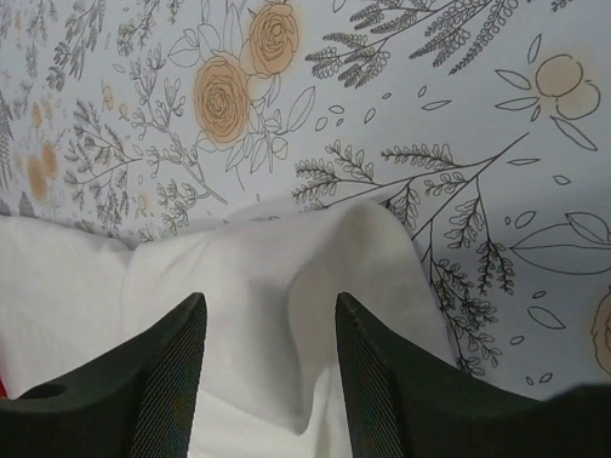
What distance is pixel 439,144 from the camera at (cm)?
14.9 cm
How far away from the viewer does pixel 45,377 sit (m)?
0.485 m
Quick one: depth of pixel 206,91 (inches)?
8.6 in
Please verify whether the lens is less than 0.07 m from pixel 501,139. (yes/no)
no
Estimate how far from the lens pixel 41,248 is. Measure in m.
0.400 m
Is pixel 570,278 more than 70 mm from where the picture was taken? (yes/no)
yes
